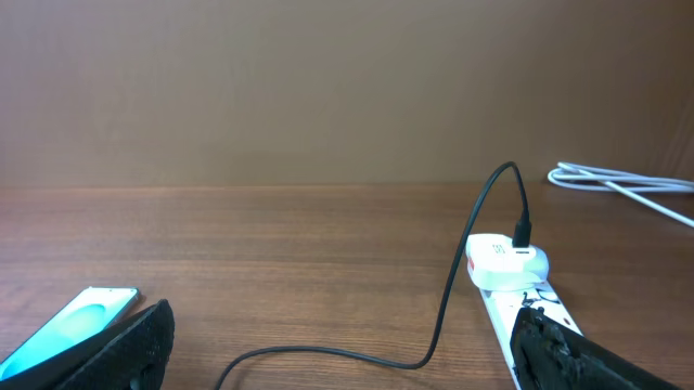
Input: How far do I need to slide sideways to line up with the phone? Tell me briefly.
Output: Looks like 255 mm left.
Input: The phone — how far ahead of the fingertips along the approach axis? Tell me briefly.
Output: About 212 mm.
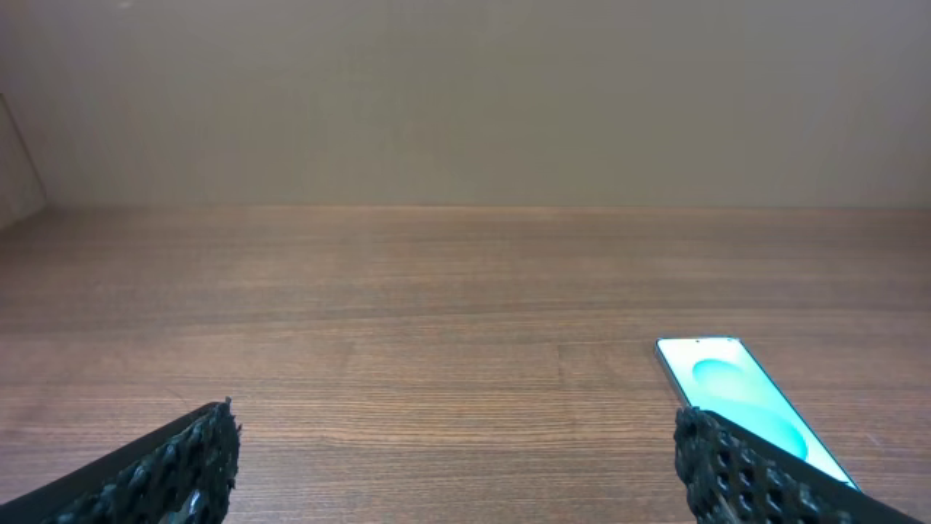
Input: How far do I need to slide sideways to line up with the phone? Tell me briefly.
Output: Looks like 185 mm right.
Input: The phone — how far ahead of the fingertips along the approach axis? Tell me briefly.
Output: About 195 mm.
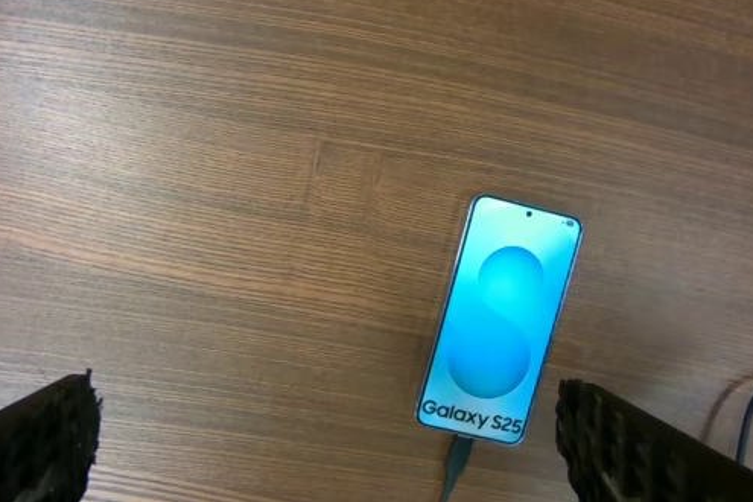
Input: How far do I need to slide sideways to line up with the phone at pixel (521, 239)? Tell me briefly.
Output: Looks like 111 mm right.
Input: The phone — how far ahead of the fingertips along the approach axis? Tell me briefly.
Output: About 194 mm.
